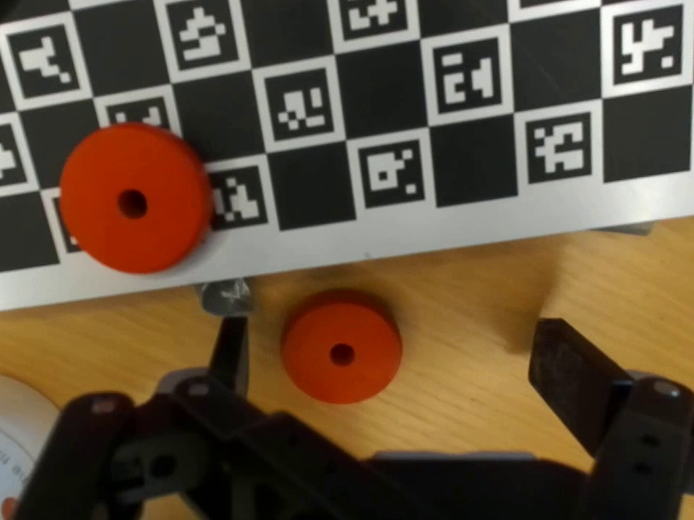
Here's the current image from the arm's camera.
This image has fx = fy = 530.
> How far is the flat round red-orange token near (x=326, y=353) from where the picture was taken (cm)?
Somewhere near 16.0 cm.
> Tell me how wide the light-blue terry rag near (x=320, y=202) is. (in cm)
No light-blue terry rag in view, so I can't say.
